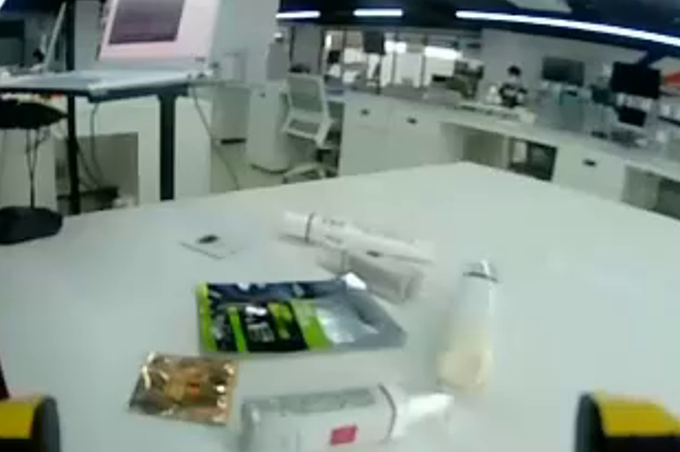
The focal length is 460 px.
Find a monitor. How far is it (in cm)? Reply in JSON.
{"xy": [165, 1], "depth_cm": 79.0}
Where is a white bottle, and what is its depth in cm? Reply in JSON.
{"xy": [321, 231], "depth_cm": 53.2}
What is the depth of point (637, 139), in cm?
397.7
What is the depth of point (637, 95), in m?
3.87
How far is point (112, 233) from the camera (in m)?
0.51
